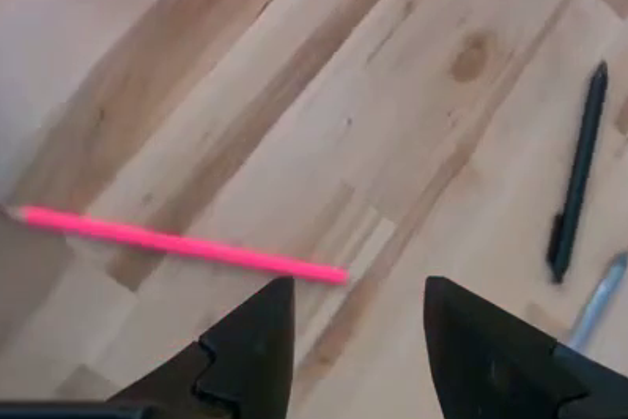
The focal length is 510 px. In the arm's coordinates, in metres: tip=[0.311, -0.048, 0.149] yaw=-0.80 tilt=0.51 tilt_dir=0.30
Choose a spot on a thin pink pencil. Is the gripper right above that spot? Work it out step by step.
Thin pink pencil: pixel (36, 216)
Where the gripper would land: (264, 280)
Gap right in the image ≈ -0.111 m
Gap up in the image ≈ 0.031 m
Image right, in the arm's axes = (cos(yaw), sin(yaw)) = (cos(-0.80), sin(-0.80)) = (0.697, -0.717)
Image up, in the arm's axes = (-sin(yaw), cos(yaw)) = (0.717, 0.697)
Move = gap right * image right + gap up * image up = -0.111 * (0.697, -0.717) + 0.031 * (0.717, 0.697) = (-0.055, 0.101) m
Goal = tip + move = (0.311, -0.048) + (-0.055, 0.101) = (0.256, 0.053) m
Length of the move = sqrt((-0.055)^2 + 0.101^2) = 0.115 m
Lined up (within 0.02 m)? 0.115 >= 0.02, so no
